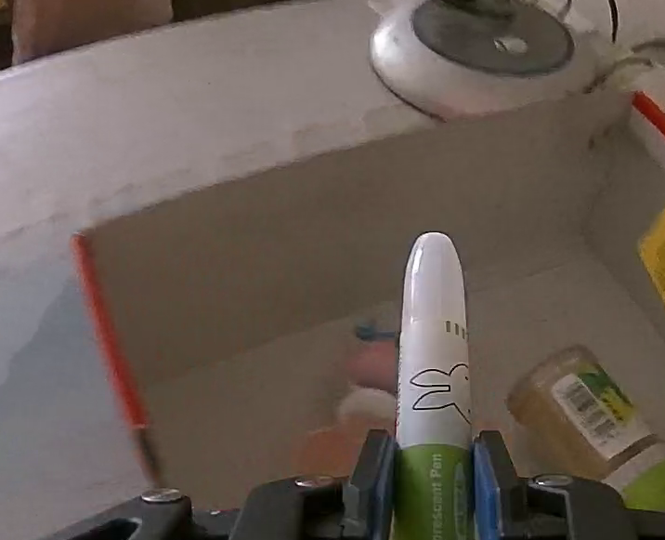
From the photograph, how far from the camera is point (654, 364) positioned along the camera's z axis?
0.331 meters

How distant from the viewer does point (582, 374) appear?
0.260m

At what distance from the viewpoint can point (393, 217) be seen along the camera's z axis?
309 millimetres

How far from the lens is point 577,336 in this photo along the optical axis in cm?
34.1

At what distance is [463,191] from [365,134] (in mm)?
139

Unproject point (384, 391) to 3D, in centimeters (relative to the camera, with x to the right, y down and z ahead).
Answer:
(2.1, 5.1, 28.7)

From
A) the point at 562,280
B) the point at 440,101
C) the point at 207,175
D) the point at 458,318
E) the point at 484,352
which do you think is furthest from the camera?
the point at 440,101

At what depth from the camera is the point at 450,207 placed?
1.055ft

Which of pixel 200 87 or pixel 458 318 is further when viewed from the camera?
pixel 200 87

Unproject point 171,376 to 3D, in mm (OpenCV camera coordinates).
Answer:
(-75, 49, 315)

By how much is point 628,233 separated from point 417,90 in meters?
0.180

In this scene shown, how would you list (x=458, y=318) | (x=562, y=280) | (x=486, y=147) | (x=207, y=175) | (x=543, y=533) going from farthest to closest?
1. (x=207, y=175)
2. (x=562, y=280)
3. (x=486, y=147)
4. (x=458, y=318)
5. (x=543, y=533)

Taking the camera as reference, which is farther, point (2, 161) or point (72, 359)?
point (2, 161)

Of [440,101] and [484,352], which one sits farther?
[440,101]

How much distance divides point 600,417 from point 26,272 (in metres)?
0.297

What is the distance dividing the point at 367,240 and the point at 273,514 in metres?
0.227

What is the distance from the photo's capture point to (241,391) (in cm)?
31.4

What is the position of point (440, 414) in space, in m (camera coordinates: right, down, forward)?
(0.022, 0.030, 0.142)

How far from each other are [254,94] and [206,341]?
0.216 meters

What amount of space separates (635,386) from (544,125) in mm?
138

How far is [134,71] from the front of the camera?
47.8 cm

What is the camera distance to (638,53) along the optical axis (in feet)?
1.934

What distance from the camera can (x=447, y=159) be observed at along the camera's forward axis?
0.977 ft
